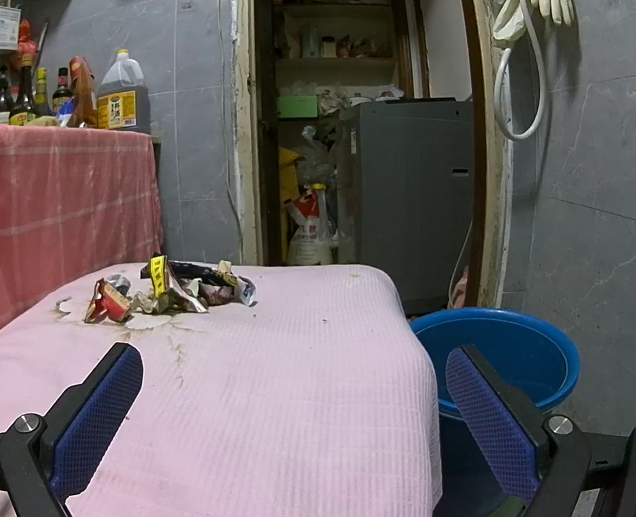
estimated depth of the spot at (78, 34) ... 0.746 metres
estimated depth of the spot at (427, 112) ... 1.224 metres
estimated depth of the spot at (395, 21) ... 1.840 metres
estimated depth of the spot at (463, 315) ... 0.556 metres
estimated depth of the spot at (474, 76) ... 0.942 metres
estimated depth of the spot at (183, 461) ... 0.176 metres
